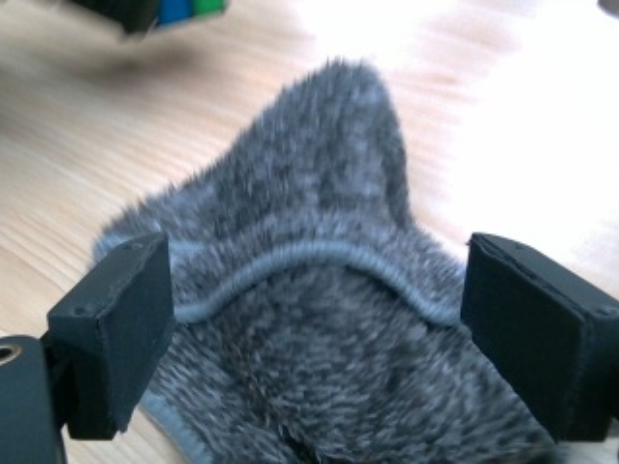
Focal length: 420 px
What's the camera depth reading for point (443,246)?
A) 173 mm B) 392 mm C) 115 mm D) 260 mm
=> A) 173 mm
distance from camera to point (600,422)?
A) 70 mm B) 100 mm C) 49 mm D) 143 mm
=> A) 70 mm
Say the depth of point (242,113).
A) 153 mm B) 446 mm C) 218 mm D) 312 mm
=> C) 218 mm
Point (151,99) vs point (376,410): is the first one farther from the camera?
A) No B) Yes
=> B) Yes
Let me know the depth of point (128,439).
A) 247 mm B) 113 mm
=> B) 113 mm
